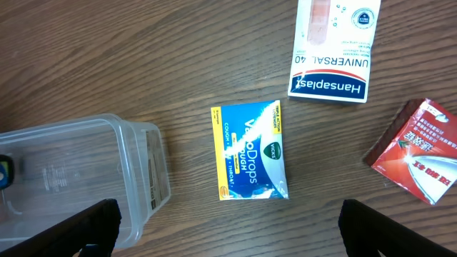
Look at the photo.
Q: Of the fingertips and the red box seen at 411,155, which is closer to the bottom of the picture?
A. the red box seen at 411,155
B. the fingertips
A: B. the fingertips
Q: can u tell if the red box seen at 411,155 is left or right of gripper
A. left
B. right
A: B. right
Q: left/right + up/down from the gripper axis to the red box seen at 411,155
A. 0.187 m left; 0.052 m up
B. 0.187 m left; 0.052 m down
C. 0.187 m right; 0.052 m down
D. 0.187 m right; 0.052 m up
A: C. 0.187 m right; 0.052 m down
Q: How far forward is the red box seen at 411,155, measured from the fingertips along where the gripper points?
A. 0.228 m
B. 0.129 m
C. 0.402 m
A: B. 0.129 m
